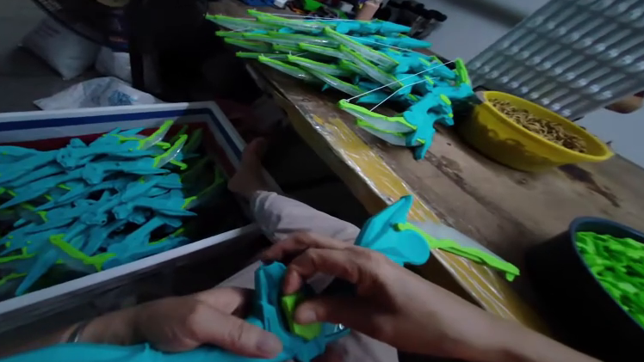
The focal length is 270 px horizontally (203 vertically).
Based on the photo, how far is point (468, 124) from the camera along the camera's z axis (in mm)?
825

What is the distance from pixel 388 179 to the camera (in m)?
0.56

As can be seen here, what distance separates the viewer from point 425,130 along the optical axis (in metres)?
0.66

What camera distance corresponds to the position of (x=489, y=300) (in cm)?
47.9

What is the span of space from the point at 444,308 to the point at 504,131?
70.2 cm

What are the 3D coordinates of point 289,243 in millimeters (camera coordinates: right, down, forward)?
(-31, 72, 248)

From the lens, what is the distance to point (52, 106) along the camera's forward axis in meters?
0.97

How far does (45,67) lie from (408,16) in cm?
269.5

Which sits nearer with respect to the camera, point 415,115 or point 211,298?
point 211,298

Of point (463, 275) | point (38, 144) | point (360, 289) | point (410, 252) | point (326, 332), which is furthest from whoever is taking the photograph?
point (38, 144)

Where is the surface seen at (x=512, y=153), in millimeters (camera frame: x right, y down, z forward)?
(439, -99, 773)

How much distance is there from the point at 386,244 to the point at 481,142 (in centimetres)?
63.5

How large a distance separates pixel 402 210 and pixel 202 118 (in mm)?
823

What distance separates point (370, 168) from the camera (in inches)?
22.10

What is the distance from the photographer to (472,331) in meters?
0.21

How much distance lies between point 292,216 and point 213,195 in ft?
1.48

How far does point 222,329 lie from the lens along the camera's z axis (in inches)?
7.40

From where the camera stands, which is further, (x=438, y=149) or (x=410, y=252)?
(x=438, y=149)

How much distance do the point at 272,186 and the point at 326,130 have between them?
10.65 inches

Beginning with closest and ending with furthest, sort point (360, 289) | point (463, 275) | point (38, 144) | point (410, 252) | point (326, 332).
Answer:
point (360, 289), point (326, 332), point (410, 252), point (463, 275), point (38, 144)

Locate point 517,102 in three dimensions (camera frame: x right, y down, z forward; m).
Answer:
(0.551, -0.315, 0.914)

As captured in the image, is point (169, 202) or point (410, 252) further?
point (169, 202)

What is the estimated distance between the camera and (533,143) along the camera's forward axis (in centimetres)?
75.0
